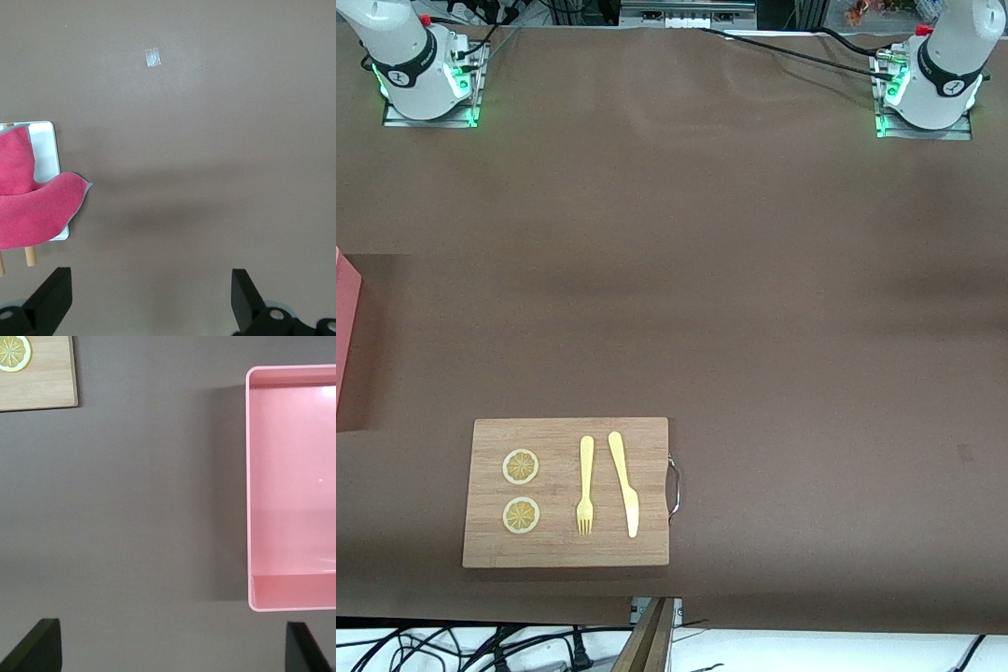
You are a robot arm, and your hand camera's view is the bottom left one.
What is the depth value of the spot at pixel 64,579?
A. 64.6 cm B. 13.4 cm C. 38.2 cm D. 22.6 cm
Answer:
A. 64.6 cm
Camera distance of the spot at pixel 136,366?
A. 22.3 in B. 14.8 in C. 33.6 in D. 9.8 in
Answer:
A. 22.3 in
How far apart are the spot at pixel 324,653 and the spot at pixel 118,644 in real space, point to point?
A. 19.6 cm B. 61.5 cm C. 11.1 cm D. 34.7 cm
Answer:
D. 34.7 cm
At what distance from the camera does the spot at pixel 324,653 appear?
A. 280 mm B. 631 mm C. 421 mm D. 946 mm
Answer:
B. 631 mm
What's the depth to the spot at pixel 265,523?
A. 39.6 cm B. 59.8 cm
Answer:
B. 59.8 cm
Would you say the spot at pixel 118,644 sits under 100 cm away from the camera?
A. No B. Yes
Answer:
B. Yes
